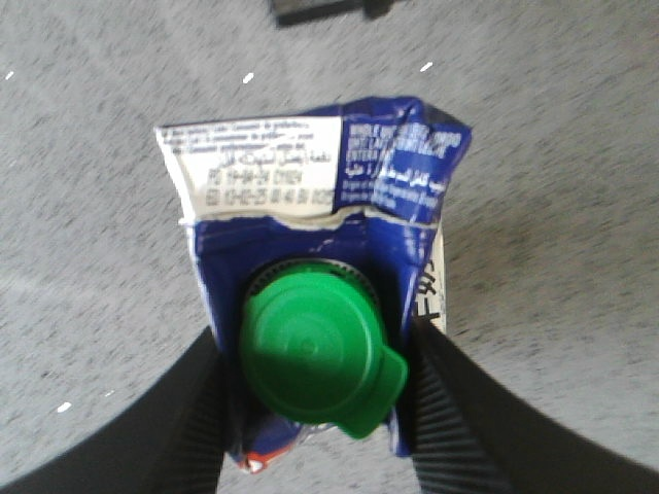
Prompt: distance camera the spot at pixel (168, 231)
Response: Around 318 mm

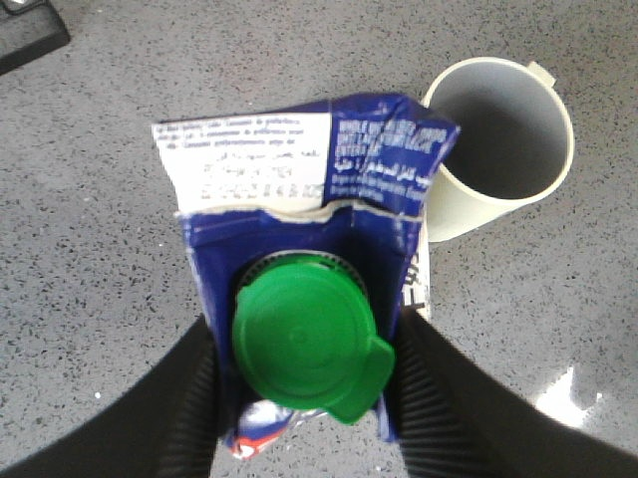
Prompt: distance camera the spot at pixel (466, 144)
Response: Around 324 mm

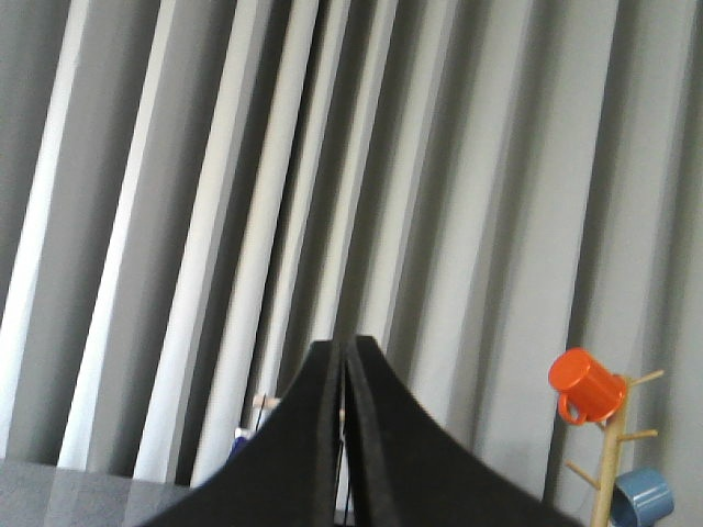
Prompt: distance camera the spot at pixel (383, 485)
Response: Around 66 mm

